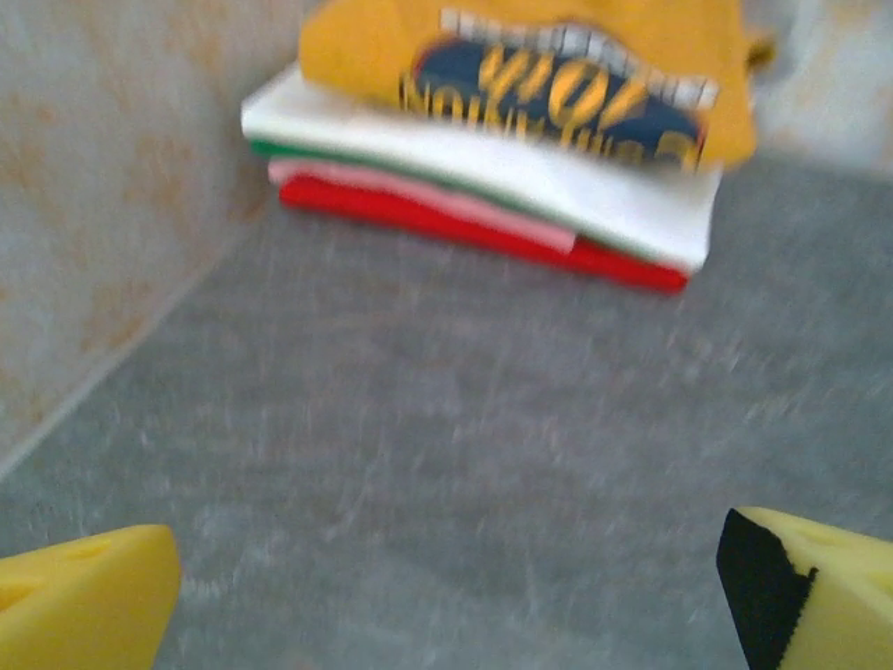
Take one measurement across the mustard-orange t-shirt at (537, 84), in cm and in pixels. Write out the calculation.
Real size ≈ 24.6 cm
Endpoints: (320, 84), (747, 84)
Size in pixels = 747 − 320 = 427 px
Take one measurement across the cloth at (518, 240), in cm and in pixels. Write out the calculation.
Real size ≈ 25.8 cm
Endpoints: (282, 185), (687, 280)
Size in pixels = √((687 − 282)² + (280 − 185)²) = 416 px
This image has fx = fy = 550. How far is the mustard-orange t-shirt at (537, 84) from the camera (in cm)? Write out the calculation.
Distance = focal length × real size ÷ size in pixels = 550 × 24.6 ÷ 427 = 31.7 cm
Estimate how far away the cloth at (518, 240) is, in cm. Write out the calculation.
Distance = focal length × real size ÷ size in pixels = 550 × 25.8 ÷ 416 = 34.1 cm
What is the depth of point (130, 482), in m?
0.25
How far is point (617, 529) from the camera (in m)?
0.23
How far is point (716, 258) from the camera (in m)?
0.33
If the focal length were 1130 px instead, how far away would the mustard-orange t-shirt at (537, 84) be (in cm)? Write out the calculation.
Distance = focal length × real size ÷ size in pixels = 1130 × 24.6 ÷ 427 = 65.1 cm
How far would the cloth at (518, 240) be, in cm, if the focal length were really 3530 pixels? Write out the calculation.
Distance = focal length × real size ÷ size in pixels = 3530 × 25.8 ÷ 416 = 218.9 cm
